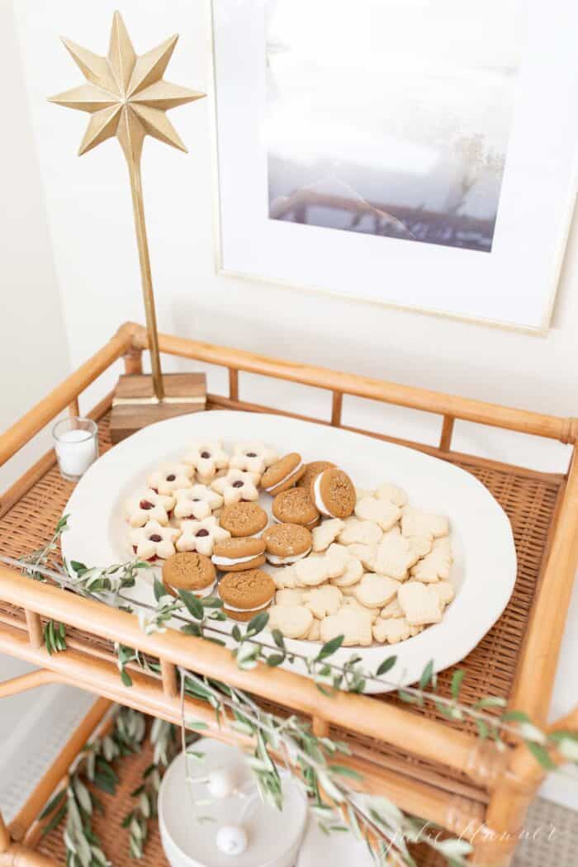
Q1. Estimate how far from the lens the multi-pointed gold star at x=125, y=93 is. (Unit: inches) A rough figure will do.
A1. ~48 inches

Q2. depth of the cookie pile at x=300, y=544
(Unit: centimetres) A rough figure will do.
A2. ~120 centimetres

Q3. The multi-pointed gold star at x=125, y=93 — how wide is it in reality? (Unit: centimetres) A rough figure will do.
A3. ~16 centimetres

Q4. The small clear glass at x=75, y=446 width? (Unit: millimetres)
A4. ~45 millimetres

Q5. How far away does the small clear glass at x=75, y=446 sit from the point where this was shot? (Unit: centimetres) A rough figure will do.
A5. ~131 centimetres

